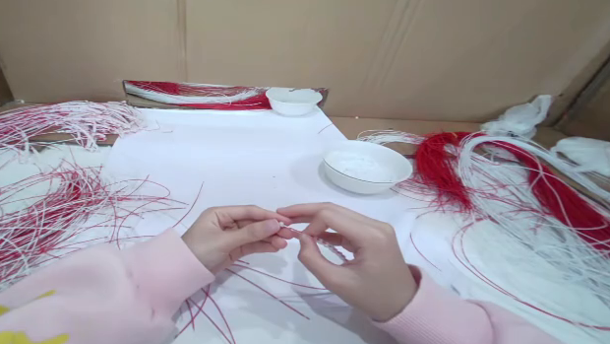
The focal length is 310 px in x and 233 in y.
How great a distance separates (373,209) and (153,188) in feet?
0.930

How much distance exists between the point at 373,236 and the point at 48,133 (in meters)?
0.504

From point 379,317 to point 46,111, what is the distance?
57.7 centimetres

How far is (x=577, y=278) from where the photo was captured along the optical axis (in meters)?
0.396

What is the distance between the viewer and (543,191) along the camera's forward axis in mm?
536

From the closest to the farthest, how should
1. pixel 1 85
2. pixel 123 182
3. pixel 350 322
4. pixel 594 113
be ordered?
pixel 350 322, pixel 123 182, pixel 1 85, pixel 594 113

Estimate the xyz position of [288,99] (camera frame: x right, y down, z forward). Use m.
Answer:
(-0.033, -0.200, 0.624)

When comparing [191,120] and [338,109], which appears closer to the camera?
[191,120]

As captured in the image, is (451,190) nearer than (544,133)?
Yes

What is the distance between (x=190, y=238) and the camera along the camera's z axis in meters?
0.251

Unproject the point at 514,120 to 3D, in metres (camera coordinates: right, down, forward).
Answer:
(0.411, -0.144, 0.705)

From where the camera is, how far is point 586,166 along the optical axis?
24.08 inches

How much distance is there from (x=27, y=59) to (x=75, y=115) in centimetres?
20.1

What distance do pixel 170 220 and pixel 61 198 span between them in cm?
13.4

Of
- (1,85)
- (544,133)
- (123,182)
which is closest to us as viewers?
(123,182)

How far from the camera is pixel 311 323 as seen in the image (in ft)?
0.950

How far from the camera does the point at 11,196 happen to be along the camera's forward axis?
0.319 m

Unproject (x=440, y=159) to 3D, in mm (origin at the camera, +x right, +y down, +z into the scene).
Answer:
(211, -33, 555)

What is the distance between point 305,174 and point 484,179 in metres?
0.269

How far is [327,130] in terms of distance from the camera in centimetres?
60.0

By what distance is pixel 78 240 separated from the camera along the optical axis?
11.61 inches

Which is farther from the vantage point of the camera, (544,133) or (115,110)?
(544,133)

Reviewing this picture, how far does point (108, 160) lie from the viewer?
1.356ft
